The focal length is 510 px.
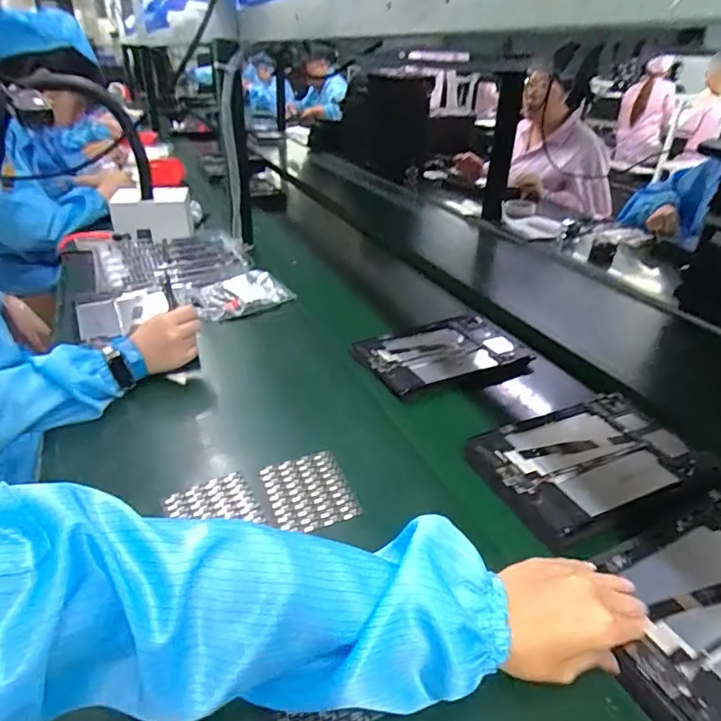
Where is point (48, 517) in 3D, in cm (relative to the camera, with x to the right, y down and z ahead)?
(-15.4, 7.7, 25.3)

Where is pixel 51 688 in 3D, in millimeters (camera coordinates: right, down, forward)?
(-165, 175, 274)

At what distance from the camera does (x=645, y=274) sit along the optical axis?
1.237 m

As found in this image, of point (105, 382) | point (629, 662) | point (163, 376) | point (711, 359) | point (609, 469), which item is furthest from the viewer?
point (711, 359)

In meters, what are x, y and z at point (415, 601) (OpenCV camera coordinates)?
(0.032, 0.142, 0.302)

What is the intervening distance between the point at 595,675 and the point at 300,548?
0.755 ft

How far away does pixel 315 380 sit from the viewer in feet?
2.186

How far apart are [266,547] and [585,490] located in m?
0.344

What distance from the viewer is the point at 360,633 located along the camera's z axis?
0.994 ft

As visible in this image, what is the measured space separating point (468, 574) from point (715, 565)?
245mm

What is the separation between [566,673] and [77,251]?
114.8 centimetres

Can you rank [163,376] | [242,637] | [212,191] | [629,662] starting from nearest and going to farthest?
[242,637] < [629,662] < [163,376] < [212,191]

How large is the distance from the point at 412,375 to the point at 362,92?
6.266 ft

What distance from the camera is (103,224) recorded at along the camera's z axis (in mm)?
1250

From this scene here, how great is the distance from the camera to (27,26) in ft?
3.950

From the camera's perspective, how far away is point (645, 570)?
42.5 centimetres

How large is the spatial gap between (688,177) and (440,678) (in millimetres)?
1443

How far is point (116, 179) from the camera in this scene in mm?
1419

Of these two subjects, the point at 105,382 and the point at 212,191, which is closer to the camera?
the point at 105,382

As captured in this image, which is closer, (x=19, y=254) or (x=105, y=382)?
(x=105, y=382)

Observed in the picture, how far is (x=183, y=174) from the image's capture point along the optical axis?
161.1 cm

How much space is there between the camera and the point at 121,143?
1.714m

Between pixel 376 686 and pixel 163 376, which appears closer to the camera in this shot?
pixel 376 686
